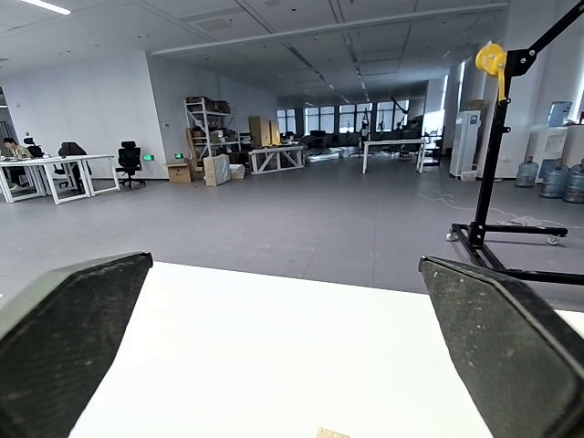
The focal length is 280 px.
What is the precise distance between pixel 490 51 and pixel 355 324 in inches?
84.20

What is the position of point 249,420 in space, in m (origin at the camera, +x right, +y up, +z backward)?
(-0.037, -0.159, -0.244)

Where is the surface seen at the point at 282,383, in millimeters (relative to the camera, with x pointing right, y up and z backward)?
(-9, -144, -277)

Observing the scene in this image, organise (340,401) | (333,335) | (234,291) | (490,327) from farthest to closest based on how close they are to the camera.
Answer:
(234,291) > (333,335) > (340,401) > (490,327)

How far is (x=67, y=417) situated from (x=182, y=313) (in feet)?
1.164

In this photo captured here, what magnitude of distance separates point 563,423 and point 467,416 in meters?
0.251

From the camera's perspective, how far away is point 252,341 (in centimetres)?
33.4

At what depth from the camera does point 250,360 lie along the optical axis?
306 millimetres

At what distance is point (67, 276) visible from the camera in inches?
2.52

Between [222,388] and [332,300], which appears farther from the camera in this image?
[332,300]

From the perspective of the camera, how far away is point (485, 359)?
0.213 feet

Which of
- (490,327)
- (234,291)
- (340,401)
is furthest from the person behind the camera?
(234,291)

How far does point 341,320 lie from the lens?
0.363 m

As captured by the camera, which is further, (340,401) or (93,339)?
(340,401)

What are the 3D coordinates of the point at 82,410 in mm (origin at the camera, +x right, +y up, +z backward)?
(-48, -40, -64)

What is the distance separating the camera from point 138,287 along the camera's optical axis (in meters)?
0.089

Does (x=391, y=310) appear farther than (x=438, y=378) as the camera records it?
Yes

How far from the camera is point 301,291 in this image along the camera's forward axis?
43.0cm

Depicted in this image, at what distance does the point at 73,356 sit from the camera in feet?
0.201

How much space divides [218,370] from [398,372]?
187 mm

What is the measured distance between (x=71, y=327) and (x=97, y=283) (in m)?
0.012

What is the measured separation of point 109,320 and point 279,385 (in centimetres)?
23.8

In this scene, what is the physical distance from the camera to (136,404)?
0.261 m
